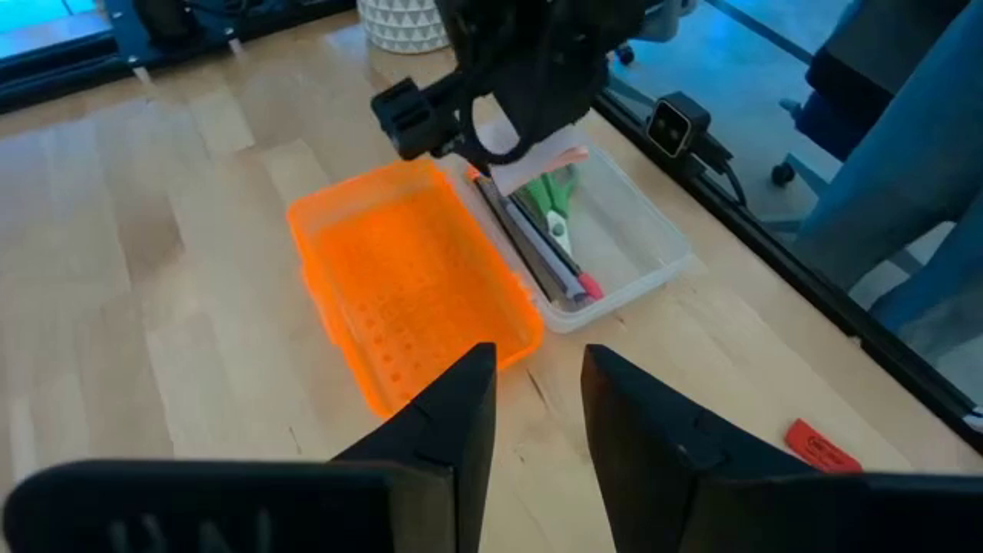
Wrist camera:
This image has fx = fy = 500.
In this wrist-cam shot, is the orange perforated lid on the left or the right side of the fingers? Left, that's it.
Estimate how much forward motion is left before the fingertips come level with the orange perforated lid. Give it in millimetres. Still 279 millimetres.
